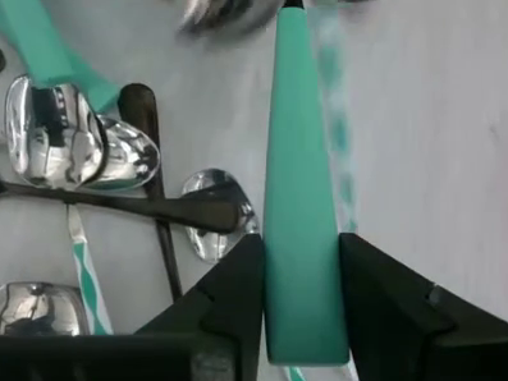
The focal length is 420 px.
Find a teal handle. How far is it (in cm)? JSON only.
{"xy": [305, 306], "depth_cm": 8.9}
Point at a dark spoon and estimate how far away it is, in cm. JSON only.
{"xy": [137, 99], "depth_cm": 22.4}
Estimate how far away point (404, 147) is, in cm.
26.8
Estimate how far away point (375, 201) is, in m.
0.253
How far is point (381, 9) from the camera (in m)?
0.289
